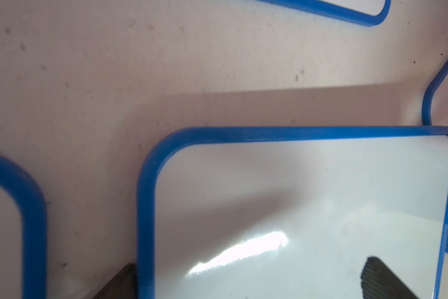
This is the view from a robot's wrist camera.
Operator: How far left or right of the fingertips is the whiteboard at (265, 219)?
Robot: 0.4 inches to the right
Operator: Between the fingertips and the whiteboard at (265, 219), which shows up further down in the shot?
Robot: the fingertips
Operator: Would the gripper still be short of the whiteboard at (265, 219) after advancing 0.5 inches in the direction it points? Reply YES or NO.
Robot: YES
